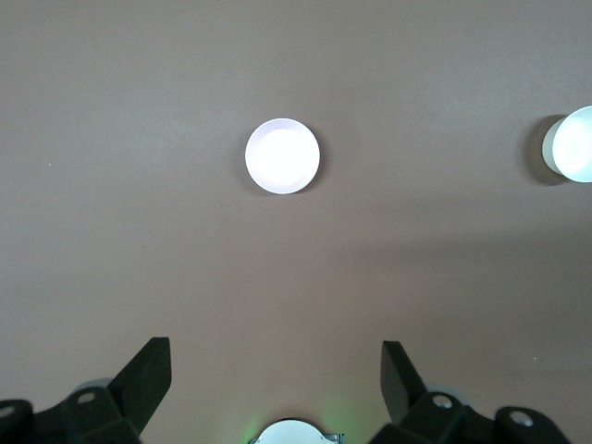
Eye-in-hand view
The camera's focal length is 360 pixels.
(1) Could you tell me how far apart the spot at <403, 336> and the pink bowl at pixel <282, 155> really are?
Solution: roughly 400 mm
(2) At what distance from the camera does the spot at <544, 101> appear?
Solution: roughly 594 mm
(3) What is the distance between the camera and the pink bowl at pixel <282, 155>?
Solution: roughly 607 mm
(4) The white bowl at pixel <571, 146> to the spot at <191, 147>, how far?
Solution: roughly 632 mm
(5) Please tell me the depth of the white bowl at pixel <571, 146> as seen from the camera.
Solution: roughly 582 mm
